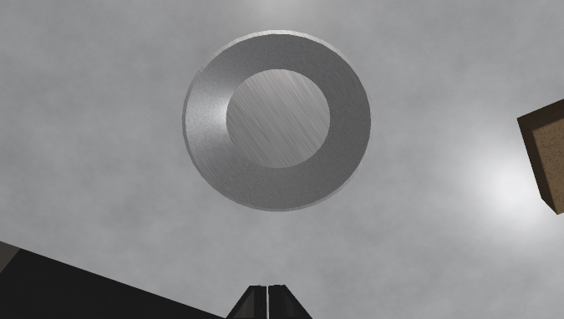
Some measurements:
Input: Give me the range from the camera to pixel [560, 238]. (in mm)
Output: Maybe 508 millimeters.
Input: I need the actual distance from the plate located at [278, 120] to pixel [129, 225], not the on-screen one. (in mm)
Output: Somewhere around 183 millimeters.
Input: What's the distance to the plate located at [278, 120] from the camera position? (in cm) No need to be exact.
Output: It's roughly 45 centimeters from the lens.
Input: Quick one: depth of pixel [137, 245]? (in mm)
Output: Somewhere near 512 millimeters.
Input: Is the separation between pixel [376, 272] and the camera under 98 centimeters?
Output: yes
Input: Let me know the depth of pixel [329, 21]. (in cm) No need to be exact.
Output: It's roughly 43 centimeters from the lens.
